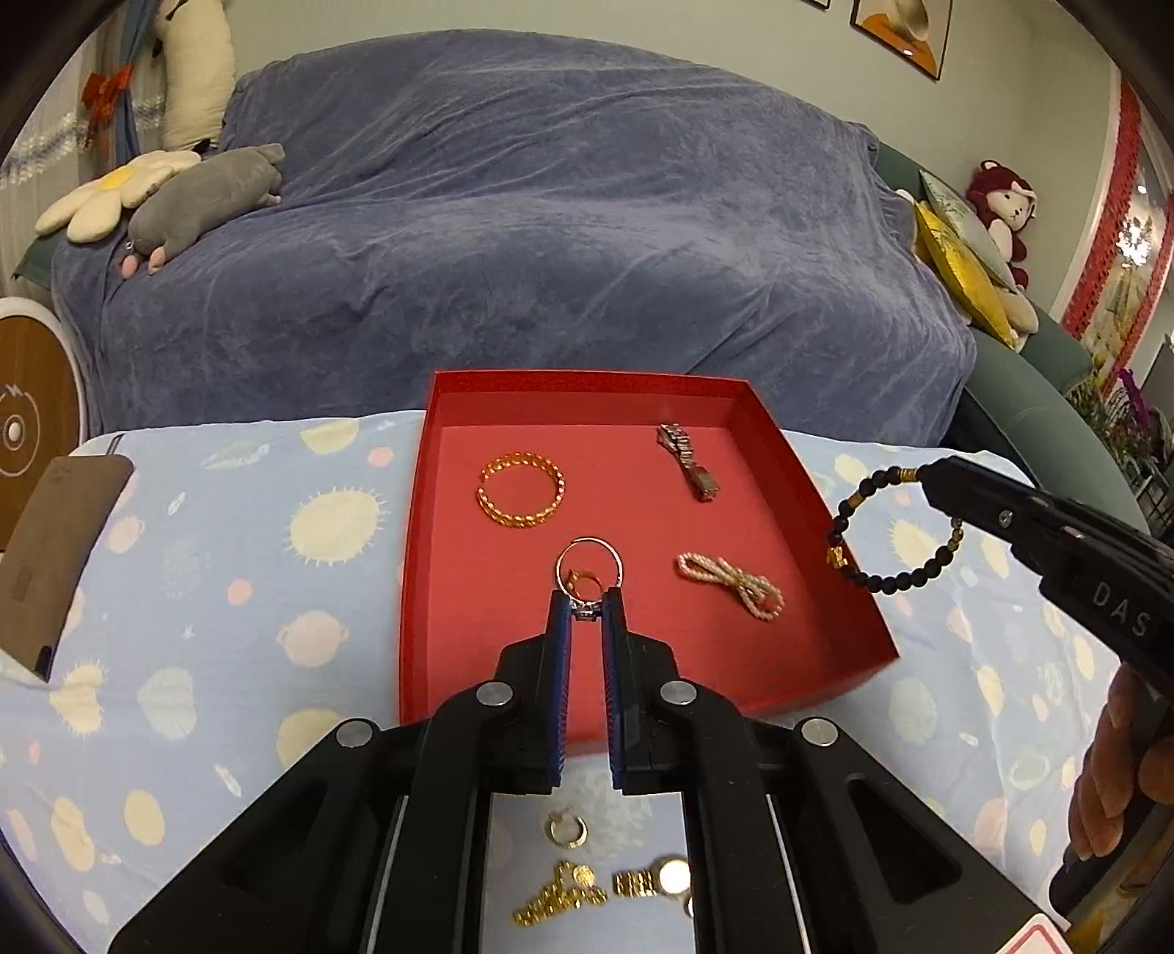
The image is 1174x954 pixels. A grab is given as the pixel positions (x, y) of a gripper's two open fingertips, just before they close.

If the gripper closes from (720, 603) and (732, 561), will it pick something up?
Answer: Yes

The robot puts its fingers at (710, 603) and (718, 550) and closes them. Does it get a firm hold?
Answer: Yes

